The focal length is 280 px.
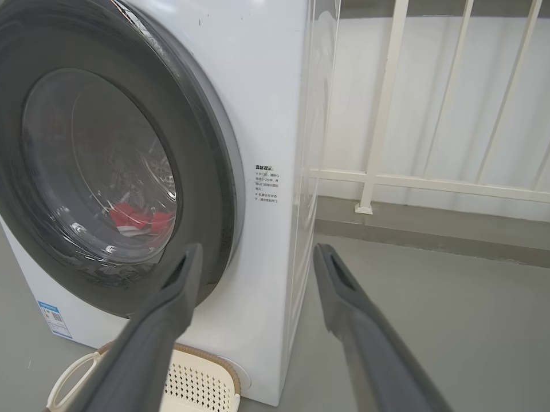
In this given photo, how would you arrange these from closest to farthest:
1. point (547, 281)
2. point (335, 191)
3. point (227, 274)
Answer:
point (227, 274), point (547, 281), point (335, 191)

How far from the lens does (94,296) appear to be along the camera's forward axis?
18.00 inches

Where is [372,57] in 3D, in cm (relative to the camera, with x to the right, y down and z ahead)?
(35.0, -53.5, 103.3)

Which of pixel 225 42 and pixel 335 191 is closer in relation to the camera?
pixel 225 42

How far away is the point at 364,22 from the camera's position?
3.257 feet

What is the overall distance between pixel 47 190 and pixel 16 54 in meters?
0.23

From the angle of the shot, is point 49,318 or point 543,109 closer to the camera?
point 49,318

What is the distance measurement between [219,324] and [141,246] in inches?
7.47

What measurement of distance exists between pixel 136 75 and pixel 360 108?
0.98 meters

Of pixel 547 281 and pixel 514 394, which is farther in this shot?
pixel 547 281

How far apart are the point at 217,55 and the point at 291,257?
26.1 centimetres

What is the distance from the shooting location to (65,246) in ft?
1.49

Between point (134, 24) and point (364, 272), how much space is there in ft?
3.00

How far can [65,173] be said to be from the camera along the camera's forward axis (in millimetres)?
477

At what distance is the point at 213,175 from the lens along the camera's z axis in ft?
0.99

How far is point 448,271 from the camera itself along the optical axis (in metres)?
0.97

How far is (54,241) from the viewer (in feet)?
1.48

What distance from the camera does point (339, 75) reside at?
1076 millimetres

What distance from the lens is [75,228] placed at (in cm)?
47.4

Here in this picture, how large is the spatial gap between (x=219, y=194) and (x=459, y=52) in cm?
105.0

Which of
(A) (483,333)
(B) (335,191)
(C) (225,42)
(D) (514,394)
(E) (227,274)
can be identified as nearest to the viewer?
(C) (225,42)

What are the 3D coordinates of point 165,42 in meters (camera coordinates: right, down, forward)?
(-0.108, -0.164, 0.267)

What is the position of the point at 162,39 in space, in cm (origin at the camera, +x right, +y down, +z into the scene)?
(-11.1, -16.5, 26.5)
